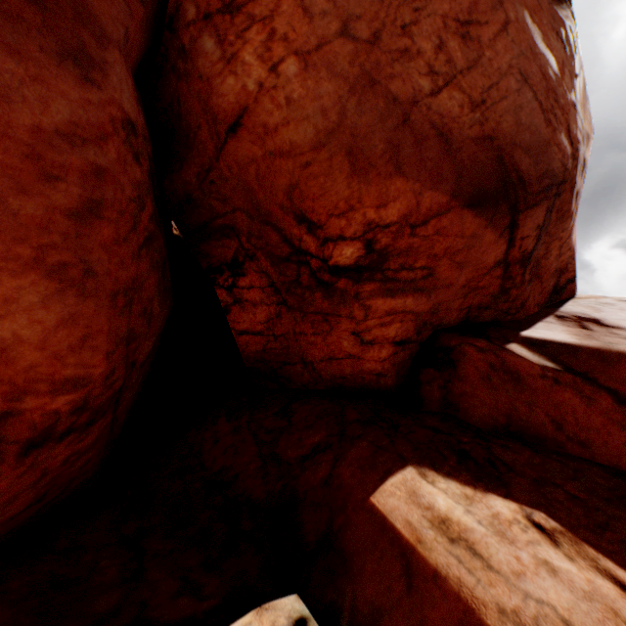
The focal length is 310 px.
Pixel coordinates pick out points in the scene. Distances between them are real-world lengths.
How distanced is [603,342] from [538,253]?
2334 mm

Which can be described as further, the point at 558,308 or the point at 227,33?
the point at 558,308

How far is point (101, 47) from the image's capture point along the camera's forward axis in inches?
120

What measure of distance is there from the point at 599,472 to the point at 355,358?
4.34 meters

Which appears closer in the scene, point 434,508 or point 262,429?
point 434,508

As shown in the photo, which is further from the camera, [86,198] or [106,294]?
[106,294]

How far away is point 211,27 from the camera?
486 centimetres

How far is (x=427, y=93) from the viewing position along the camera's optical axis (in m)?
5.33

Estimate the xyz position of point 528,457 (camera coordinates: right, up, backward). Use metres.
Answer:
(3.57, -2.39, -5.18)

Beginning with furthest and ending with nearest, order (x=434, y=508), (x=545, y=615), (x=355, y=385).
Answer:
(x=355, y=385) > (x=434, y=508) > (x=545, y=615)

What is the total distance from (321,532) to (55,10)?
6362 mm

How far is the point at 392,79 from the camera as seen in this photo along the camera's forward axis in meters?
5.20

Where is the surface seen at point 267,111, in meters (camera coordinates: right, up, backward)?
(-0.71, 3.12, -4.86)

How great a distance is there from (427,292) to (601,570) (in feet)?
14.7

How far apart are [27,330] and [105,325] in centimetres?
69

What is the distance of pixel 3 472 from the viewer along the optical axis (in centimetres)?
307

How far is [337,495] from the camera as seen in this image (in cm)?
458

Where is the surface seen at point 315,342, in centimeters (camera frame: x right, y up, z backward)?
(5, -67, -701)

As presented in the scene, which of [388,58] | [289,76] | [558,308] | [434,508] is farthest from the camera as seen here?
[558,308]

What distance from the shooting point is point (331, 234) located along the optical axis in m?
5.54

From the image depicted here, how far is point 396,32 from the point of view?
5.19m

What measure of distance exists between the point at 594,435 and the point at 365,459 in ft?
13.2

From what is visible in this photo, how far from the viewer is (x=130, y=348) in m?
4.31
